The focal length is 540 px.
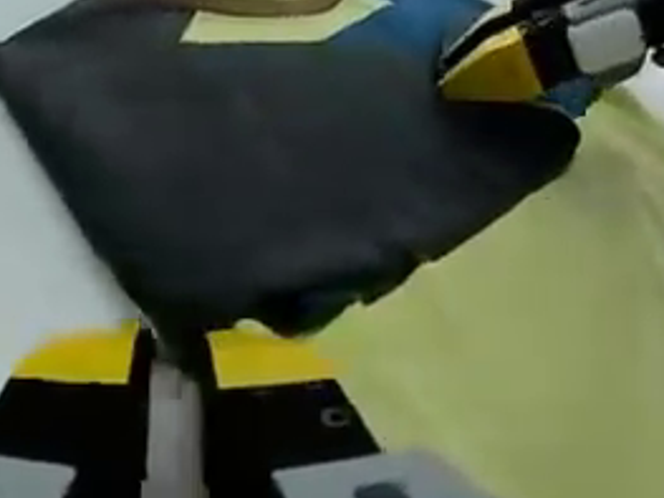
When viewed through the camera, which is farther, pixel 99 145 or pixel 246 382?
pixel 99 145

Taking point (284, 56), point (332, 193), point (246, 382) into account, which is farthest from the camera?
point (284, 56)

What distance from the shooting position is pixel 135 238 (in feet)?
0.445

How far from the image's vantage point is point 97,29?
0.202 metres

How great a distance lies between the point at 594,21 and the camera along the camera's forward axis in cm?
18.7

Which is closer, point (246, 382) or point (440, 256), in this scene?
point (246, 382)

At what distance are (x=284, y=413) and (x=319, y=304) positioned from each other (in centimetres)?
5.5

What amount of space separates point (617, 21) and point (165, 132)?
0.597ft

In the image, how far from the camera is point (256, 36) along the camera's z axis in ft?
0.769

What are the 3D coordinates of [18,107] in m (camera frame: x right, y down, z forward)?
(-0.106, -0.046, 0.155)

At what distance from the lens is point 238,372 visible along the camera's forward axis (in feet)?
0.335

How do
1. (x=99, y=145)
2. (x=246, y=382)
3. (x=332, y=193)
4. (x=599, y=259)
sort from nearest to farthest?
1. (x=246, y=382)
2. (x=99, y=145)
3. (x=332, y=193)
4. (x=599, y=259)

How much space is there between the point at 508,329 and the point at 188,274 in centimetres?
10.0

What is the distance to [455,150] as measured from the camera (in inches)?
8.44

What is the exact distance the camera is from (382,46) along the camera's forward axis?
0.853 feet

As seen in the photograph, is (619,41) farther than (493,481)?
Yes

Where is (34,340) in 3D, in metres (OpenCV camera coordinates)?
(-0.069, 0.025, 0.114)

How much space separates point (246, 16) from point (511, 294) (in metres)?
0.182

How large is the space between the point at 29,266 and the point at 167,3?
16.5 centimetres

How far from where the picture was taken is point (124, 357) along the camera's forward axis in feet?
0.322

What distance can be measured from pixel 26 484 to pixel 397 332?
0.352 feet

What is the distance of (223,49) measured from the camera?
0.711 ft

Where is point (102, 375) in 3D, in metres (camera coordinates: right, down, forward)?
(-0.040, 0.025, 0.091)
